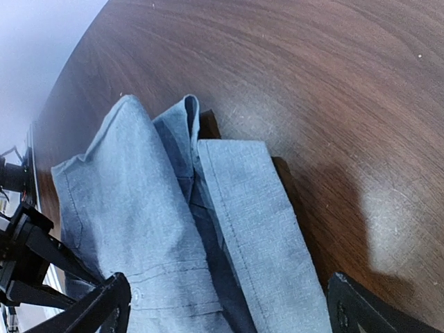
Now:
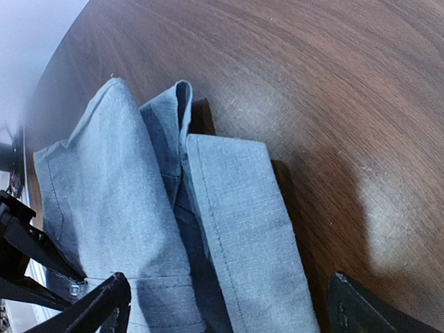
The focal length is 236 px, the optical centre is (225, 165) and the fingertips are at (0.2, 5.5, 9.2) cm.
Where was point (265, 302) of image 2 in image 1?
[275, 280]
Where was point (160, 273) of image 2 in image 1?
[180, 258]
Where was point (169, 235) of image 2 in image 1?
[186, 224]
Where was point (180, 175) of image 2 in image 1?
[193, 176]
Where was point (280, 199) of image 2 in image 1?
[281, 186]
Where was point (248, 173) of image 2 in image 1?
[252, 167]
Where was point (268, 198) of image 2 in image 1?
[271, 186]
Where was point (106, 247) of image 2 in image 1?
[127, 245]
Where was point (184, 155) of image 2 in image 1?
[196, 157]
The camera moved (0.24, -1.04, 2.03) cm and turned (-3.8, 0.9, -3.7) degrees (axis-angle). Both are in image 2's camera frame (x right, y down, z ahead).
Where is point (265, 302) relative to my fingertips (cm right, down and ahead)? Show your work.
Match in image 1: (275, 280)
Lens distortion: too large to triangulate
Depth ≈ 9.8 cm
Right of the camera ≈ 1.9 cm
Down from the camera ≈ 6.5 cm
From the fingertips = (right, down, depth) - fingertips = (1.9, 6.5, 9.8) - (0.2, 5.5, 9.2) = (1.7, 1.0, 0.6) cm
Would closing now pinch that exact spot? maybe
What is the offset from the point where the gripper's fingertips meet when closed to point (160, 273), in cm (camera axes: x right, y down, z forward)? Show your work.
Match in image 1: (180, 258)
Lens distortion: too large to triangulate
Depth ≈ 9.8 cm
Right of the camera ≈ -3.0 cm
Down from the camera ≈ 5.0 cm
From the fingertips = (right, down, depth) - fingertips = (-3.0, 5.0, 9.8) - (0.2, 5.5, 9.2) = (-3.2, -0.5, 0.6) cm
Would closing now pinch that exact spot? maybe
